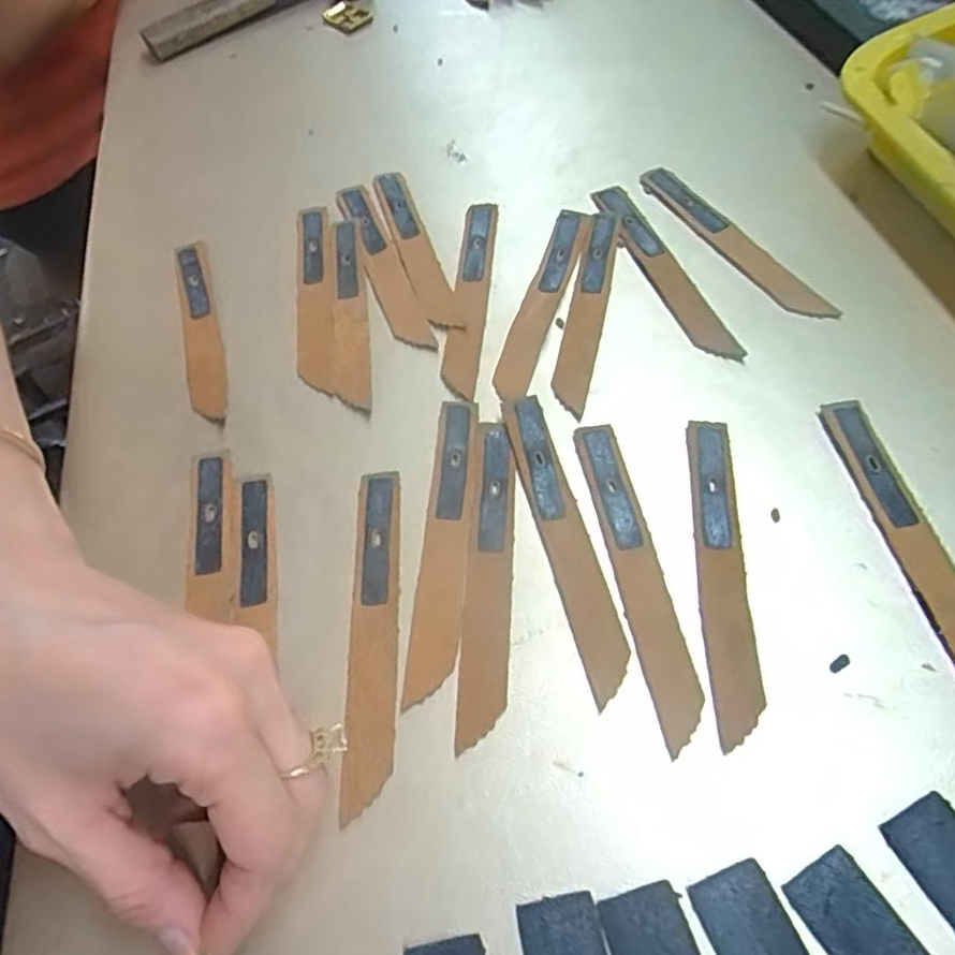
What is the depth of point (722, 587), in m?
0.244
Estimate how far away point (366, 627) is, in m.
0.241
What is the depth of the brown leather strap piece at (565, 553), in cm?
25.6
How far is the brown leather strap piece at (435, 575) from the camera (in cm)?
26.0
